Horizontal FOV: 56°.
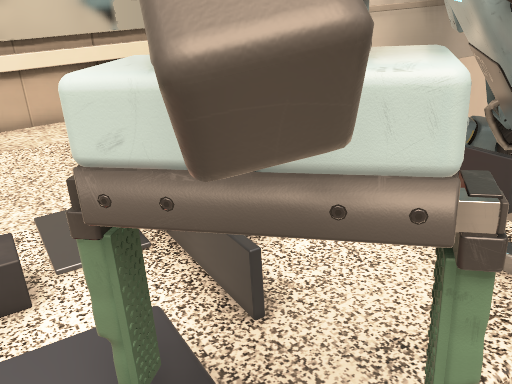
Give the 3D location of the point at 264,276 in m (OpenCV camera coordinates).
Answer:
(0.007, 0.072, 0.416)

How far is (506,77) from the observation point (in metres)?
0.590

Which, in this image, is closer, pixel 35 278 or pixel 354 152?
pixel 354 152

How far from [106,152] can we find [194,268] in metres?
0.305

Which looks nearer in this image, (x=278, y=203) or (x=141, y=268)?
(x=278, y=203)

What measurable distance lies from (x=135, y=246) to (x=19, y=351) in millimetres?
219

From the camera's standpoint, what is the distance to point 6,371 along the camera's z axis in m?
0.258

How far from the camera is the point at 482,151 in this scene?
1.649ft

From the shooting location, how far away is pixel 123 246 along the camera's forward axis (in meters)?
0.179

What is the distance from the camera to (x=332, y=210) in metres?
0.131

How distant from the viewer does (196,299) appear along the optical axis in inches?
15.37

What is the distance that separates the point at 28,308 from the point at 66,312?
0.112ft

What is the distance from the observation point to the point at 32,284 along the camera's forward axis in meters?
0.426

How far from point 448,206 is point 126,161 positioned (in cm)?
8.9

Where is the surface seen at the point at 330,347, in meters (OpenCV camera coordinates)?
(0.051, 0.105, 0.329)

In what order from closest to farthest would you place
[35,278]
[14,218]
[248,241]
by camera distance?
[248,241] → [35,278] → [14,218]

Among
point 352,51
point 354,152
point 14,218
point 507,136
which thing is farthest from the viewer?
point 507,136

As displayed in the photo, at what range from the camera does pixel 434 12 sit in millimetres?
990

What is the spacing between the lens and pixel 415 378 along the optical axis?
299 millimetres

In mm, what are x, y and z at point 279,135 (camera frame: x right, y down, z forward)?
(3, -7, 60)

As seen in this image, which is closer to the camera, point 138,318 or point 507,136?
point 138,318

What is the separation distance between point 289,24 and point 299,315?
1.096 feet
